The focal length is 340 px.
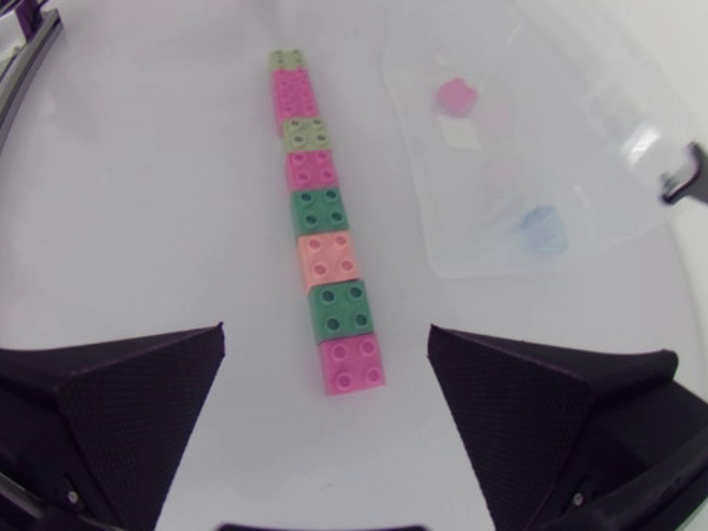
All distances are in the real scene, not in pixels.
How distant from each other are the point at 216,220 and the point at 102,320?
0.104 metres

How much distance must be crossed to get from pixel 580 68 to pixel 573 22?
101mm

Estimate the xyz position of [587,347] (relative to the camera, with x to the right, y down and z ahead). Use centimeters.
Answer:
(21.4, 7.7, 24.5)

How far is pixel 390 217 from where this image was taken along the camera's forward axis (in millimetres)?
241

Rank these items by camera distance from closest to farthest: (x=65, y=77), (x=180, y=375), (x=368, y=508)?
(x=180, y=375) → (x=368, y=508) → (x=65, y=77)

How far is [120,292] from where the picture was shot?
17.7cm

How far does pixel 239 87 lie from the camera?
10.13 inches

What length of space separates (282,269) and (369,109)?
16.8 cm

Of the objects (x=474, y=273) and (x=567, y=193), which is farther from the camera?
(x=567, y=193)

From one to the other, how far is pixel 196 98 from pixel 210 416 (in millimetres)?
253

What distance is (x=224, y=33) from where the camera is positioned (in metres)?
0.285

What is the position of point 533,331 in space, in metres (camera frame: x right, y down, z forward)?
(0.143, 0.053, 0.236)

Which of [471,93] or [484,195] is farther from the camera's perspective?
[471,93]

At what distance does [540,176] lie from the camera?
0.303 meters

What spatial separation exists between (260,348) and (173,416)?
123mm

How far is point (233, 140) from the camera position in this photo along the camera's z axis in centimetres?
23.5

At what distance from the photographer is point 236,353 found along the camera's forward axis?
0.607 ft

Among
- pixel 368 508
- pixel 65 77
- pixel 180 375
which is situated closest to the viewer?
pixel 180 375

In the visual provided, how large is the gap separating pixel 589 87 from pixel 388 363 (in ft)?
2.119

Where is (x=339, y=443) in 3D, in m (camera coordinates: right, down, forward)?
(-0.007, 0.106, 0.180)

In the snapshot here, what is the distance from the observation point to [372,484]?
174 mm

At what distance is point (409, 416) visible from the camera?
195 mm

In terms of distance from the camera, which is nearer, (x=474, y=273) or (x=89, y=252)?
(x=89, y=252)
